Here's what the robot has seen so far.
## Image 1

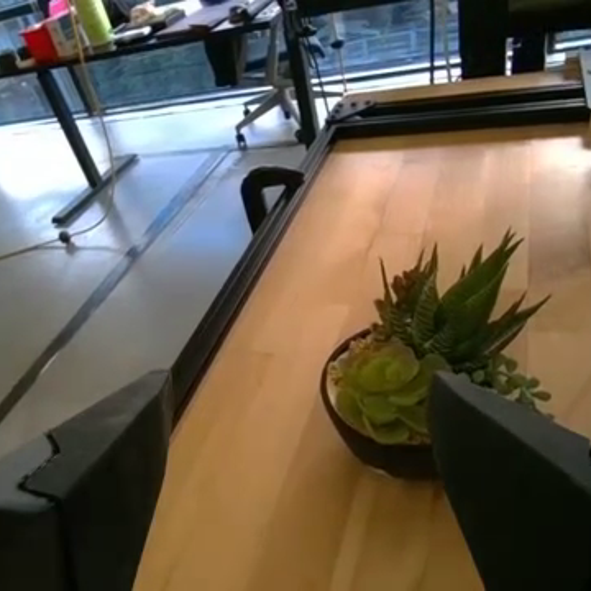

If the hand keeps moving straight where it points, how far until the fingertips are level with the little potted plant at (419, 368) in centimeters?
17.0 cm.
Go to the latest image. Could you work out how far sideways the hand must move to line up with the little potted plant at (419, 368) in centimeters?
8.3 cm to the right.
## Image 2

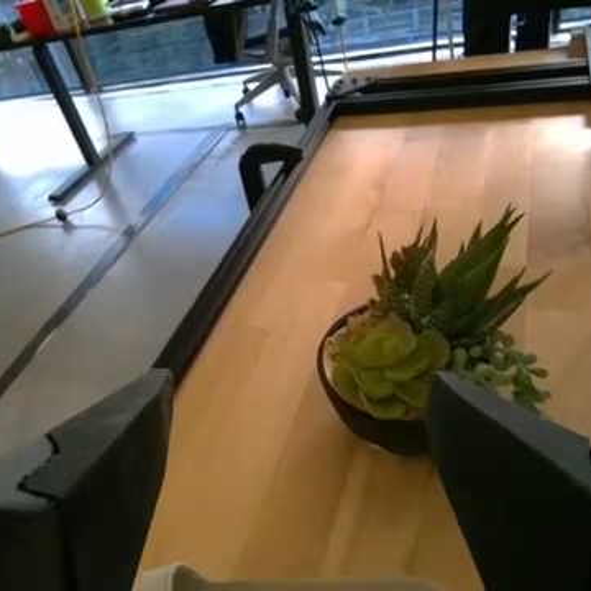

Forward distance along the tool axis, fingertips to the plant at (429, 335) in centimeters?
17.6 cm.
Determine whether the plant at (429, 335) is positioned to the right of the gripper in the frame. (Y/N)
Y.
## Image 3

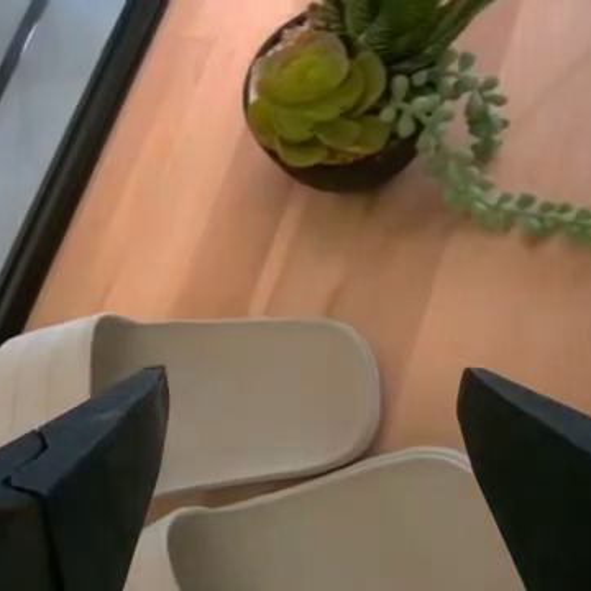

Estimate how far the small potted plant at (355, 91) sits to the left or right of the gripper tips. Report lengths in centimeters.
3.6 cm to the right.
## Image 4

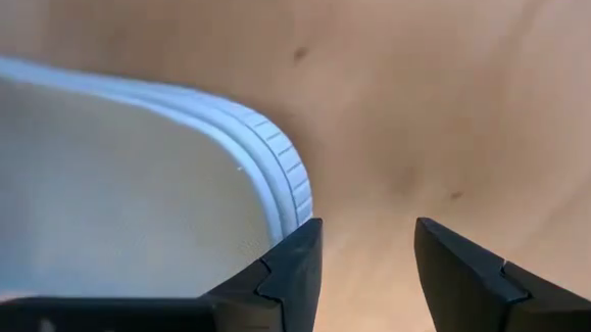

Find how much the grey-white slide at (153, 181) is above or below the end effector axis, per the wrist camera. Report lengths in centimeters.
0.8 cm up.
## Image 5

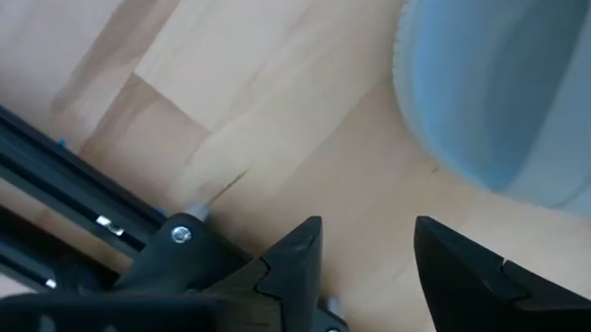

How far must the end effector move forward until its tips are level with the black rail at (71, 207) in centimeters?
5.1 cm.
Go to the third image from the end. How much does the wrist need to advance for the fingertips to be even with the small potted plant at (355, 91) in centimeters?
16.4 cm.
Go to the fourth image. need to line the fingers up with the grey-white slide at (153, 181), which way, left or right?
Left.
